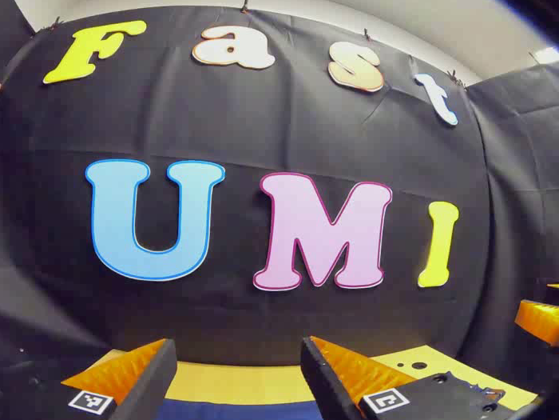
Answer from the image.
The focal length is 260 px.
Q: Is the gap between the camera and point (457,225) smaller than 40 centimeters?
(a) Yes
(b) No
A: (b) No
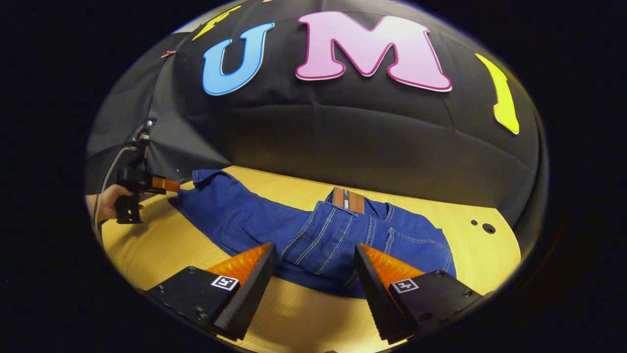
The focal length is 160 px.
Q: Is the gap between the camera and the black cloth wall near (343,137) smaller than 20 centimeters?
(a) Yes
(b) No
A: (b) No
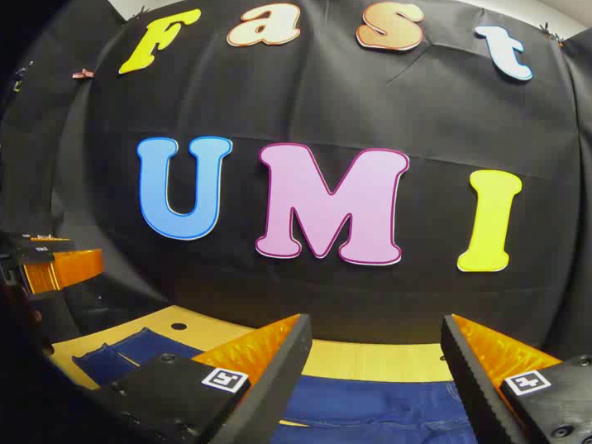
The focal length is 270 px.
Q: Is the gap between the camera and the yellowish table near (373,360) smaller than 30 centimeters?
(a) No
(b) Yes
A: (a) No
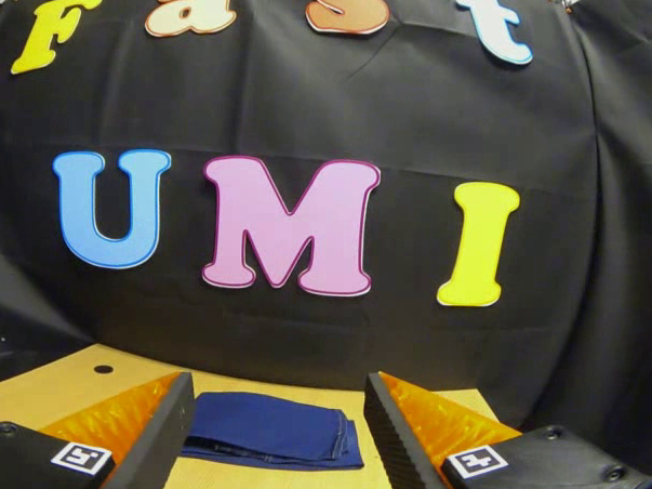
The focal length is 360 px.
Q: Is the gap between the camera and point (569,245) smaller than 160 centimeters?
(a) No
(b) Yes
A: (b) Yes
